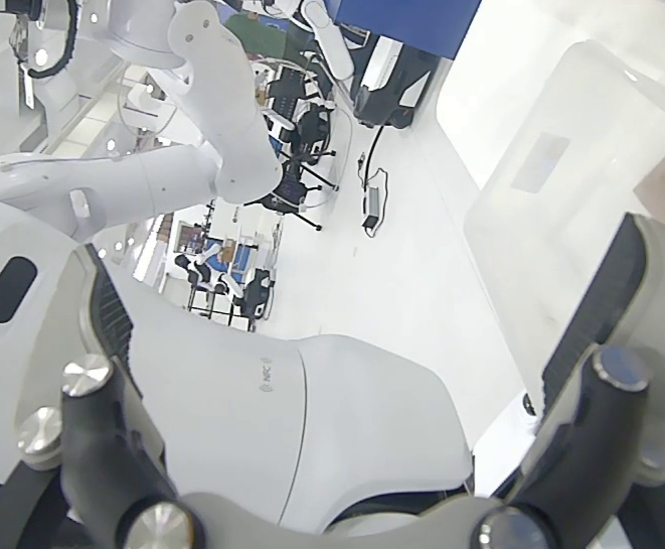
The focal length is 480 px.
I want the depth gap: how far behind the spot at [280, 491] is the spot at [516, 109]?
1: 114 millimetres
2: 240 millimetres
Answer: 1
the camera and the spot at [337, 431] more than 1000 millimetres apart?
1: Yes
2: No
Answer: 2
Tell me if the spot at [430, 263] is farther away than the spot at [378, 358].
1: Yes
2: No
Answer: 1
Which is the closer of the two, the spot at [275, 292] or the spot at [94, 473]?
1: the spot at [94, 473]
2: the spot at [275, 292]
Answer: 1
